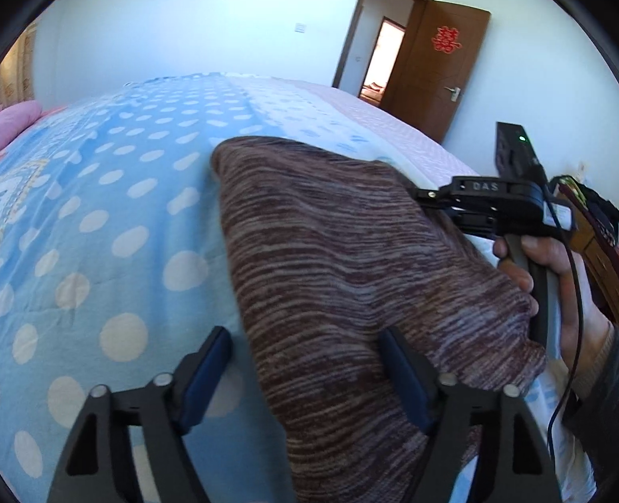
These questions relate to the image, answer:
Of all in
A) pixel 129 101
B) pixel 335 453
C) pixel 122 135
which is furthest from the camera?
pixel 129 101

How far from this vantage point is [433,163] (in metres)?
0.401

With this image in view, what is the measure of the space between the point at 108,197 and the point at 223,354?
17.5 cm

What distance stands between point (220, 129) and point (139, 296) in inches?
9.82

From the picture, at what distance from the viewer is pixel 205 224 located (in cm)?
15.2

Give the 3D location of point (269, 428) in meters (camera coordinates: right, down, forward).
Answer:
(-0.016, 0.073, 0.081)

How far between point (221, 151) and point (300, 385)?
0.168 metres

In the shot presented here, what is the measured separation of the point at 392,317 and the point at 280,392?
6.5 centimetres

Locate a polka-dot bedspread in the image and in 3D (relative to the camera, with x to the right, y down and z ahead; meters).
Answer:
(110,234), at (-0.138, -0.014, 0.128)

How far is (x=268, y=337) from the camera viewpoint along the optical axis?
0.273 feet

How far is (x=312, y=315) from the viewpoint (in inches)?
3.48

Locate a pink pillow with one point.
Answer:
(10,122)

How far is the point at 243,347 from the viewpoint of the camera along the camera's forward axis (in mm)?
105

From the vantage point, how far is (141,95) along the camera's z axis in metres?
0.431

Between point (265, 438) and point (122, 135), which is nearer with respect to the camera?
point (265, 438)

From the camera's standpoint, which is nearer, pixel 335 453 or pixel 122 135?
pixel 335 453

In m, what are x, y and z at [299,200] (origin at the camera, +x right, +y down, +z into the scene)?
(-0.005, -0.027, 0.127)

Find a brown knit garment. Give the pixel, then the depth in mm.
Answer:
(350, 274), 116 mm

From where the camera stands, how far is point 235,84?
58.5cm

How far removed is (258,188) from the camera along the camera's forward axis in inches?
4.82
